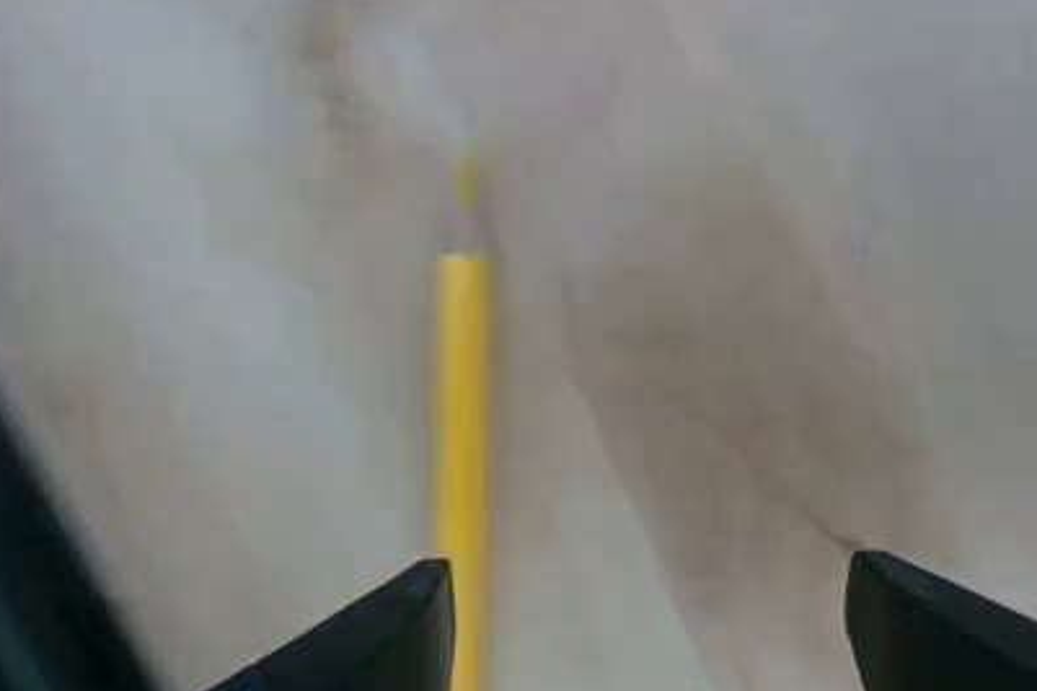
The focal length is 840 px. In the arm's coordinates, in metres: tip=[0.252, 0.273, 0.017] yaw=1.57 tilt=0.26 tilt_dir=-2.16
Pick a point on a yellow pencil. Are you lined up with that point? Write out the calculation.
Yellow pencil: at (466, 265)
Going straight down, the gripper lands at: (666, 539)
Error right in the image ≈ -0.030 m
Error up in the image ≈ 0.042 m
Image right, in the arm's axes = (cos(yaw), sin(yaw)) = (cos(1.57), sin(1.57)) = (0.001, 1.000)
Image up, in the arm's axes = (-sin(yaw), cos(yaw)) = (-1.000, 0.001)
Move = error right * image right + error up * image up = -0.030 * (0.001, 1.000) + 0.042 * (-1.000, 0.001) = (-0.042, -0.030) m
New position = tip + move = (0.252, 0.273) + (-0.042, -0.030) = (0.210, 0.243) m
Distance to move = sqrt((-0.042)^2 + (-0.030)^2) = 0.052 m
Lined up (within 0.02 m)? 0.052 >= 0.02, so no
